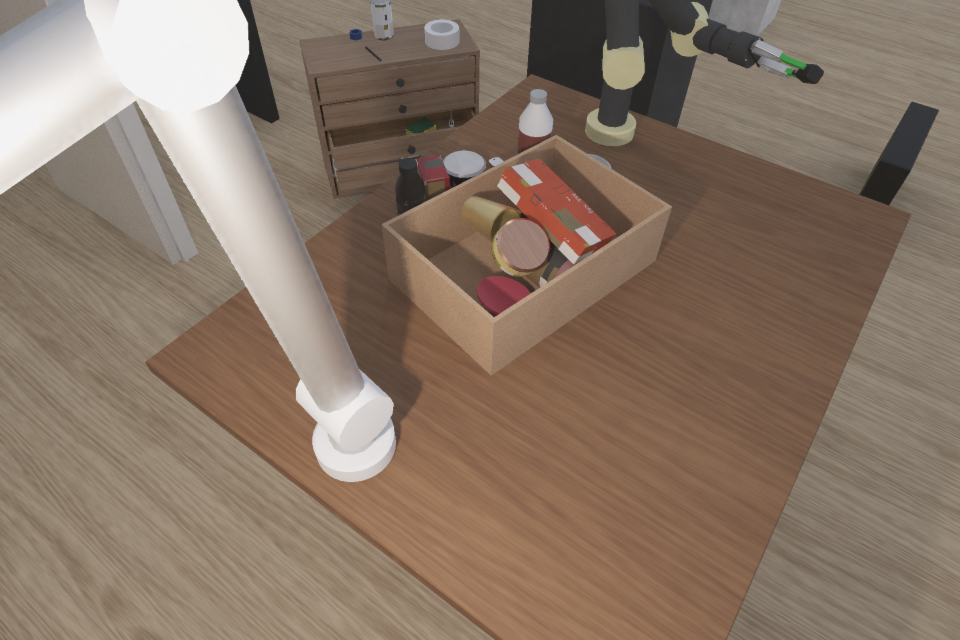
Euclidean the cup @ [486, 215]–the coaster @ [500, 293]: 4.8 inches
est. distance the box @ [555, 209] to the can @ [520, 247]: 3.3 inches
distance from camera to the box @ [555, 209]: 38.4 inches
